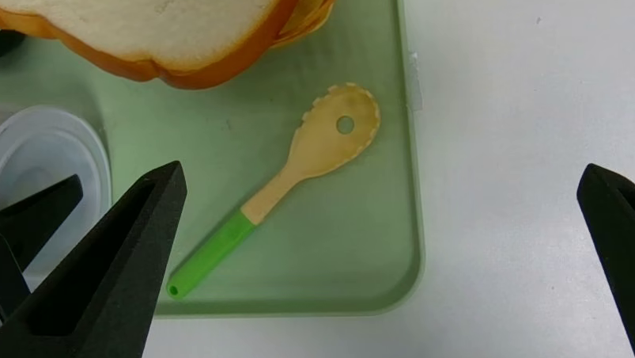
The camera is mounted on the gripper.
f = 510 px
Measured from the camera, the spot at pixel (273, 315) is 303 mm away.
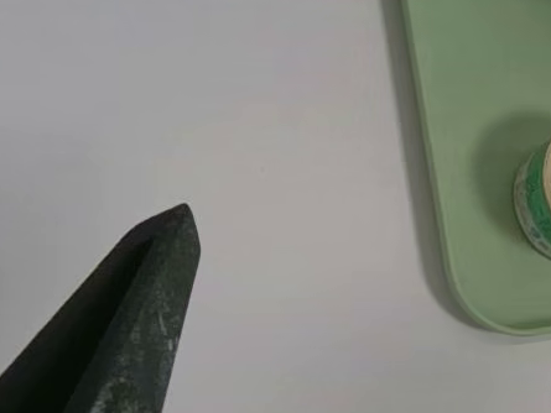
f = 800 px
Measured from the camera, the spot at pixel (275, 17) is 367 mm away.
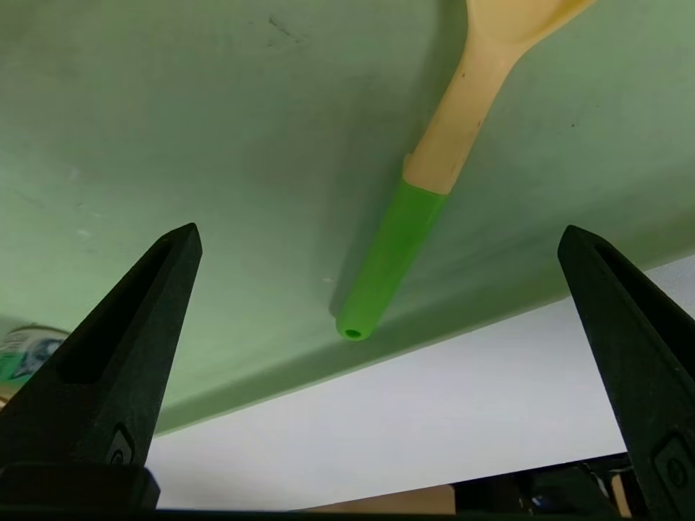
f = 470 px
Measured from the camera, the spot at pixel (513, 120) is 125 mm away.
